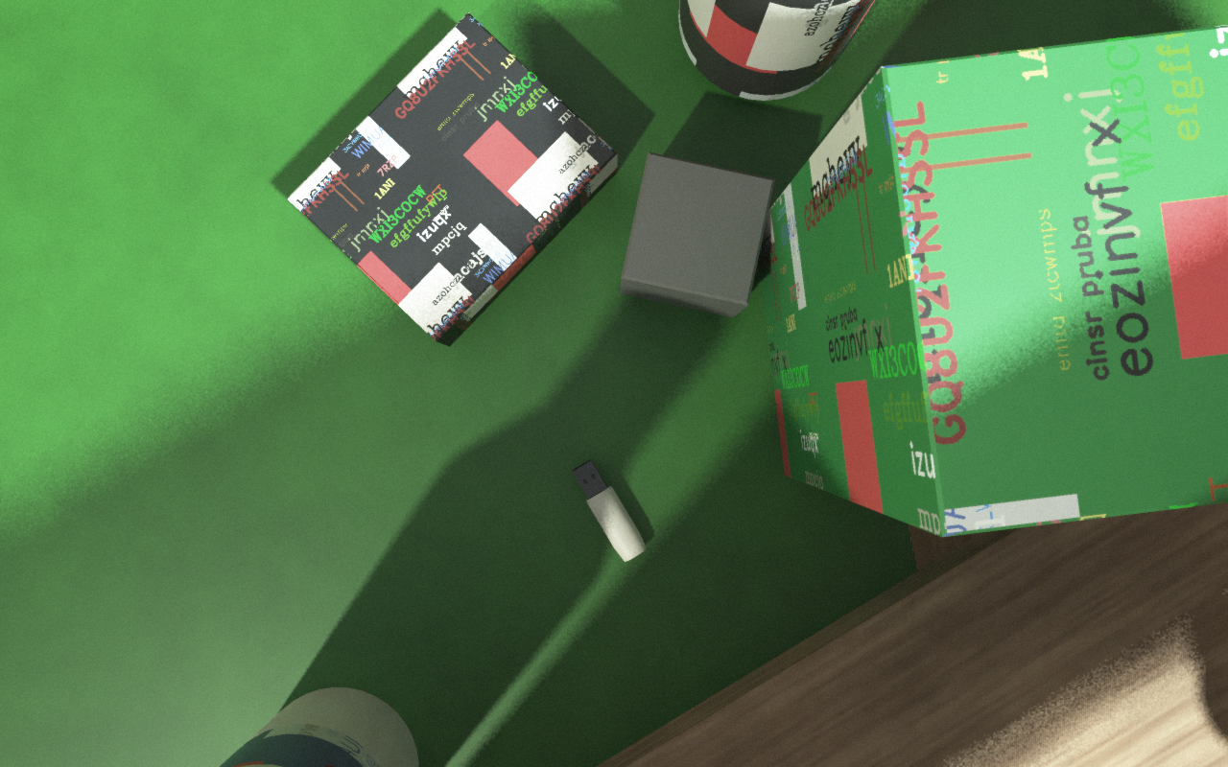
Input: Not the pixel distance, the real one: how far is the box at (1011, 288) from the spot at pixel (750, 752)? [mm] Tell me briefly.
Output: roughly 209 millimeters
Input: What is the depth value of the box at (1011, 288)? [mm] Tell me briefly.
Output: The depth is 180 millimeters.
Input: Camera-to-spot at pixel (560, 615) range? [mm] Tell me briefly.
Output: 345 millimeters.
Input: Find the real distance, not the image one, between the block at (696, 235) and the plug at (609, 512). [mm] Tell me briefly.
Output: Best guess: 104 millimeters.
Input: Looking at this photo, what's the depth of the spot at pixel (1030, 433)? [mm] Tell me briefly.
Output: Approximately 179 millimeters.
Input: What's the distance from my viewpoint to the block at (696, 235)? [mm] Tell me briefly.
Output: It's about 305 millimeters away.
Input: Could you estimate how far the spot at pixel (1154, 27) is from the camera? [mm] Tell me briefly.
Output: The camera is 350 millimeters from the spot at pixel (1154, 27).
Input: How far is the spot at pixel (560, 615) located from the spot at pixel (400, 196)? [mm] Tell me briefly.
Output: I'd say 162 millimeters.
